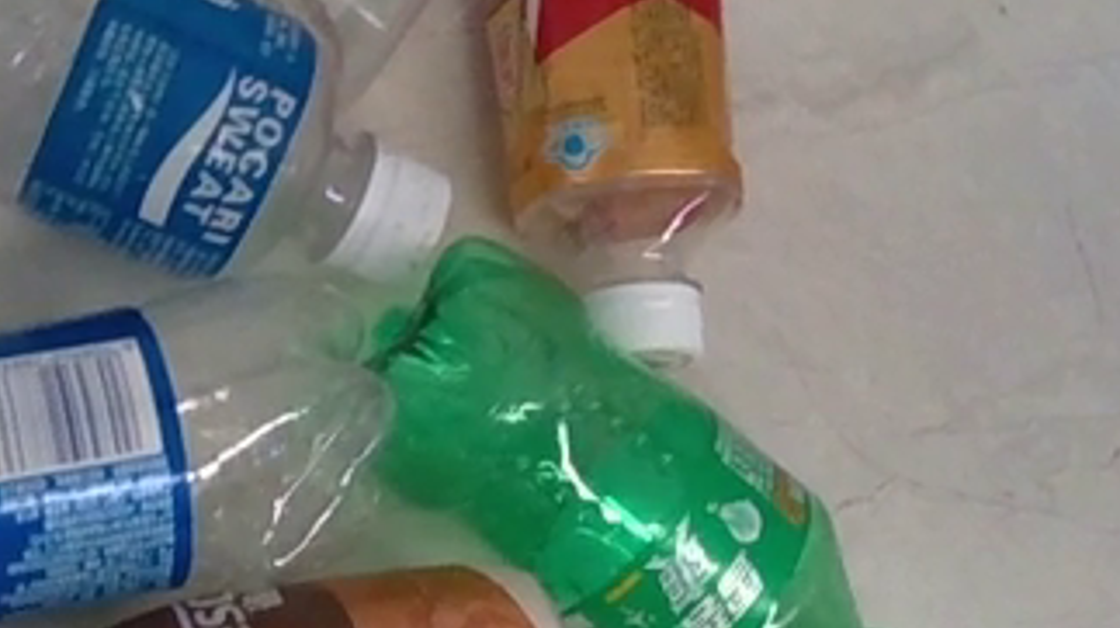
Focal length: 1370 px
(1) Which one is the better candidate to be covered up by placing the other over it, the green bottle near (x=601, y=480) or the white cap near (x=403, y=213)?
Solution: the white cap
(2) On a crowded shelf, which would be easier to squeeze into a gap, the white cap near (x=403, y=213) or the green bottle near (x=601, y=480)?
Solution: the white cap
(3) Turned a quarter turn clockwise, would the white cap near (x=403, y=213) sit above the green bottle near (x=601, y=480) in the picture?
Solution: yes
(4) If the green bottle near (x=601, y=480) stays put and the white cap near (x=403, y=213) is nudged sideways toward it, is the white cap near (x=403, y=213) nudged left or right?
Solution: right
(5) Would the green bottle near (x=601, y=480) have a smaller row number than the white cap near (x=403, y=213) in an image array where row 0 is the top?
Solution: no
